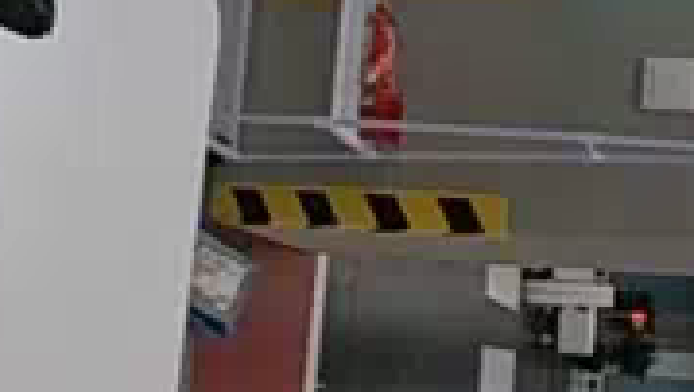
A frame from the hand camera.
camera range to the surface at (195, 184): 59 centimetres.
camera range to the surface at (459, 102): 210 centimetres.
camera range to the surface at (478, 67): 210 centimetres.
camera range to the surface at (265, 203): 223 centimetres.
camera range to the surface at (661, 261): 231 centimetres.
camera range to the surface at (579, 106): 200 centimetres.
